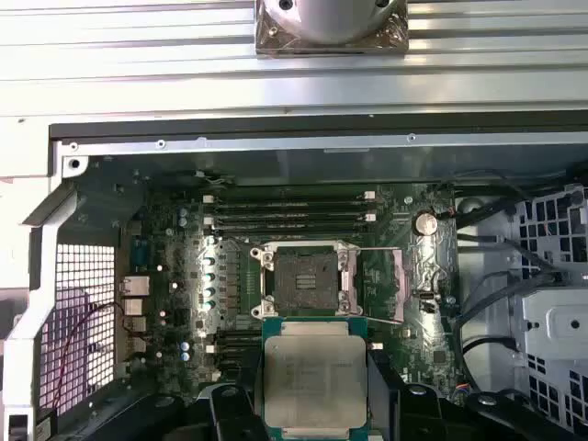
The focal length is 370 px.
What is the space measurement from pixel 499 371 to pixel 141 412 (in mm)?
355

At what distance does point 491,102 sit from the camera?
0.36m

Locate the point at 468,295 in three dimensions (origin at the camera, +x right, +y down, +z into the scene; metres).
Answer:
(0.170, 0.068, 0.349)

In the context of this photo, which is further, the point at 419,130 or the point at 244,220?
the point at 244,220

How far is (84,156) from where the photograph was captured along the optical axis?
0.20m

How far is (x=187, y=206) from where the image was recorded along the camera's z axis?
0.35m

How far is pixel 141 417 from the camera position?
9.5 centimetres

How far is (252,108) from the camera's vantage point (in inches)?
14.75

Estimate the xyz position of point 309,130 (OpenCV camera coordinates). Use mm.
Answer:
(10, -51, 200)

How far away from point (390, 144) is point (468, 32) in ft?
0.90

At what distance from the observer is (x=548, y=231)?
306 millimetres

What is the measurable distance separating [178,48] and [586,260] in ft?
1.36

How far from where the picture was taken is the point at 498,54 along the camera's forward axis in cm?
37.6

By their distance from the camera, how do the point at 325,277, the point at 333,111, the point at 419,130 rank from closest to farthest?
the point at 419,130 → the point at 325,277 → the point at 333,111

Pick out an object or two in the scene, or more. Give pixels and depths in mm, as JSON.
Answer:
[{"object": "cpu cover", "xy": [381, 286], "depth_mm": 339}, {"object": "green motherboard", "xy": [175, 303], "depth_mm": 341}]

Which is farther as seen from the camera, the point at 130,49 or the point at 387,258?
the point at 130,49

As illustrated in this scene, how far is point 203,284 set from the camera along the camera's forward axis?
13.47 inches

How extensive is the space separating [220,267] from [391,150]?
0.19m
